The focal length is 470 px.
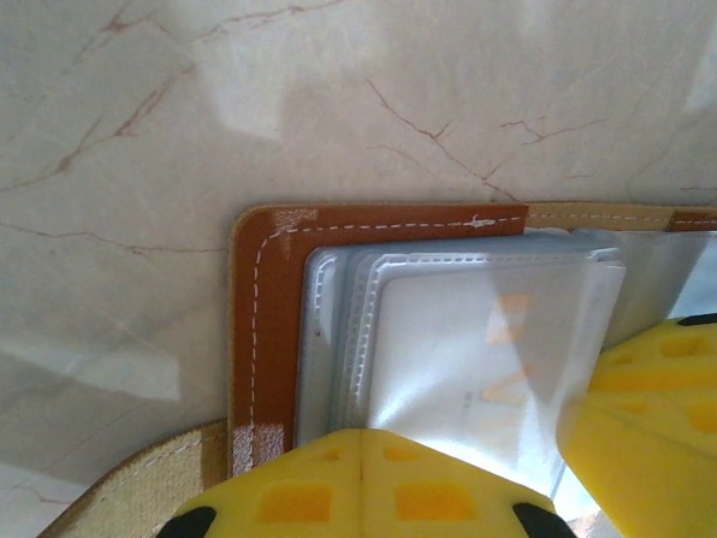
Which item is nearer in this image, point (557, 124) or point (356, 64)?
point (356, 64)

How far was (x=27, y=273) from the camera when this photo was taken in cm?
6.4

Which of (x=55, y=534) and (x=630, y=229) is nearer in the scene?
(x=55, y=534)

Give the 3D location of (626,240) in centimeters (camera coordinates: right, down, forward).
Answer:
(6.0, -0.6, 10.5)

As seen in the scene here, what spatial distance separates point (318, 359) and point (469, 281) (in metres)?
0.03

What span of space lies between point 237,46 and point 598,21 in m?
0.07

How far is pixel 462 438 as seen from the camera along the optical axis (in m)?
0.10

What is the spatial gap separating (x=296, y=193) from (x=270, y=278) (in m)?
0.01

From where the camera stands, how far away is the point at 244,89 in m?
0.07

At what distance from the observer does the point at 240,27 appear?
0.204ft

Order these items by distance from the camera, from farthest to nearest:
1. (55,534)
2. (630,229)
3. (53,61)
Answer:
(630,229)
(55,534)
(53,61)

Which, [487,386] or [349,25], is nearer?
[349,25]

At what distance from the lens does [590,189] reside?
0.340 ft

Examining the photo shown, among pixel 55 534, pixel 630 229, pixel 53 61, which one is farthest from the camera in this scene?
pixel 630 229

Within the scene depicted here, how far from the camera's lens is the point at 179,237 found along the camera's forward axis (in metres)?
0.07

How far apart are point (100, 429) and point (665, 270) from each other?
12.7 centimetres

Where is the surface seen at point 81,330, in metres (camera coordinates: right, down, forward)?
(-0.041, 0.009, 0.070)

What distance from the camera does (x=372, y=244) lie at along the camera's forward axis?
7.9 cm

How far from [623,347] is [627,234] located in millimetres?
31

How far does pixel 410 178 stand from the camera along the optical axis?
8.3 cm

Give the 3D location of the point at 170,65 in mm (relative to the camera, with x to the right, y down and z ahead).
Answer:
(-24, -26, 61)

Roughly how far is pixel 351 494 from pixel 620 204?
0.09 meters

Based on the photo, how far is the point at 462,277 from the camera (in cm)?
8.3
